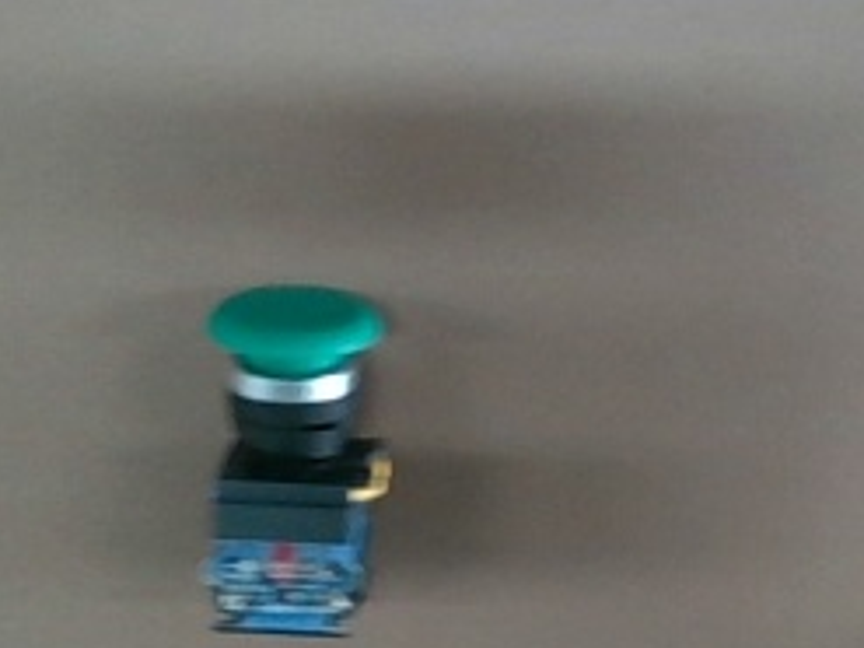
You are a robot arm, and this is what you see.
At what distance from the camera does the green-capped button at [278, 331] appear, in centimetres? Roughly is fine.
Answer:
about 30 centimetres
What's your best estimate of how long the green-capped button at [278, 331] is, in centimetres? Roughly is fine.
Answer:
about 4 centimetres
